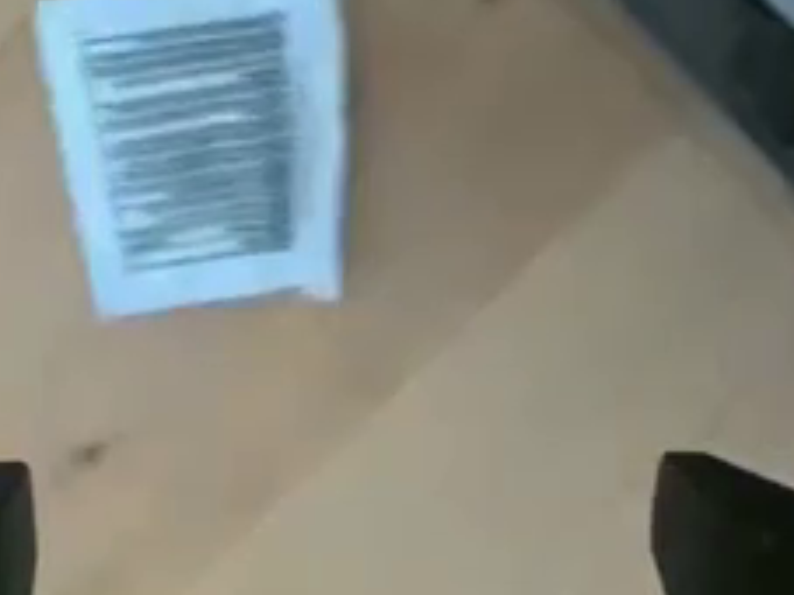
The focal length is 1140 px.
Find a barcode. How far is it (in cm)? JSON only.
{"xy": [197, 138], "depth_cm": 18.9}
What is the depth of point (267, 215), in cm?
19.4
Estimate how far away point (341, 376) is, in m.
0.206
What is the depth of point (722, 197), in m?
0.193
